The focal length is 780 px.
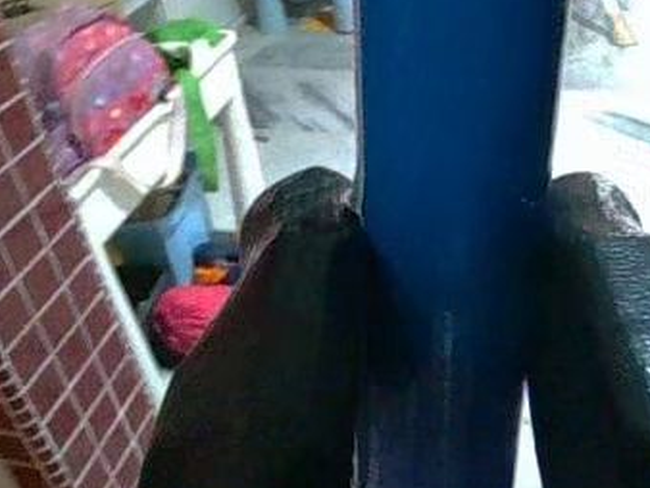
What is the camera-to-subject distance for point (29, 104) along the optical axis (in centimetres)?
77.8

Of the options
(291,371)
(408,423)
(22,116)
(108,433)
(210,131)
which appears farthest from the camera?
(210,131)

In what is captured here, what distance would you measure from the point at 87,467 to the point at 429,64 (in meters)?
0.927

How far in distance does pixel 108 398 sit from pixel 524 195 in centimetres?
92.7

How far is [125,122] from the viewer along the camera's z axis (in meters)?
1.021

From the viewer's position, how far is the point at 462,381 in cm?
8.9

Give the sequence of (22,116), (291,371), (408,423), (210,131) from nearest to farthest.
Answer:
(291,371) → (408,423) → (22,116) → (210,131)

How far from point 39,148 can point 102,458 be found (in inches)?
14.60

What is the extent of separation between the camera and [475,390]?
90mm

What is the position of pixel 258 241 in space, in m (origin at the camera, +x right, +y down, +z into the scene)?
(-0.007, 0.000, 0.082)

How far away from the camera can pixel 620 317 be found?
69 mm

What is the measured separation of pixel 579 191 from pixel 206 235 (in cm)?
137.9

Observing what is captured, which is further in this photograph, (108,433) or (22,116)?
(108,433)

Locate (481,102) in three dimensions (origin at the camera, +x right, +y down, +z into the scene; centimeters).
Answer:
(1.4, -1.3, 7.1)

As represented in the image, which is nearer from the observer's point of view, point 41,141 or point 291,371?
point 291,371

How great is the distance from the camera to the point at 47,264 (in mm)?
823

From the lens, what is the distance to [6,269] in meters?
0.770

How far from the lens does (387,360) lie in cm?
8.9

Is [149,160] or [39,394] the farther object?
[149,160]

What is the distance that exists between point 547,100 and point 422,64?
1.3 cm

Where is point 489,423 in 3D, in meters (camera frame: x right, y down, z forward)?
(0.020, 0.021, 0.095)

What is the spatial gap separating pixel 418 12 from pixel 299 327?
3.0 cm

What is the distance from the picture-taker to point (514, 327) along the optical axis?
0.283 feet
